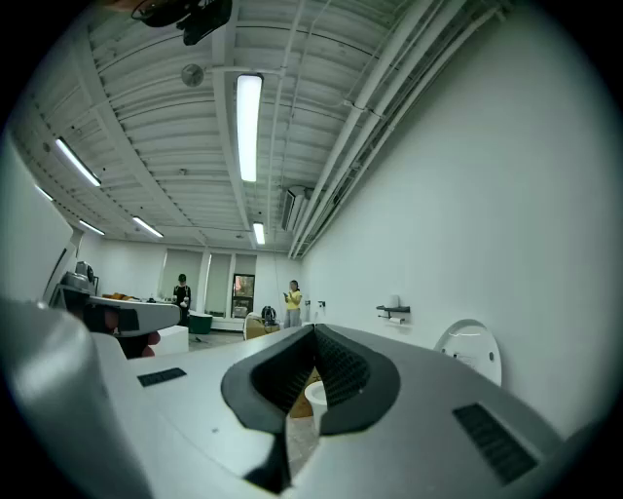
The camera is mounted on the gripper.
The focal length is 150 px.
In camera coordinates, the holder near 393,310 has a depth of 108.8 cm.
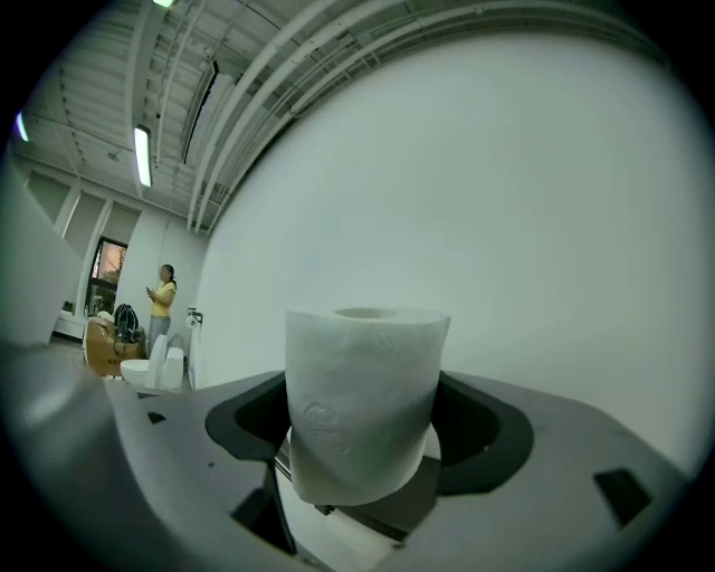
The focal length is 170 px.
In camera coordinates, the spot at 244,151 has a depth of 125.3 cm.
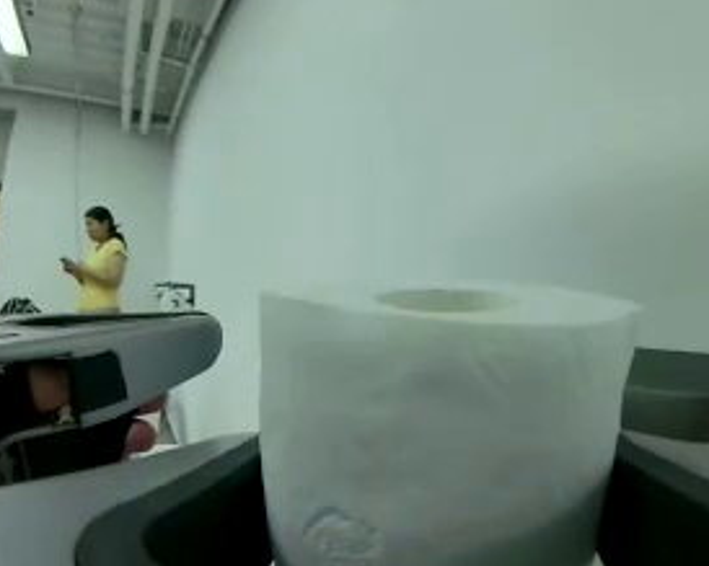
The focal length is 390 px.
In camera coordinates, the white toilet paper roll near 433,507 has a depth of 8.4 cm.
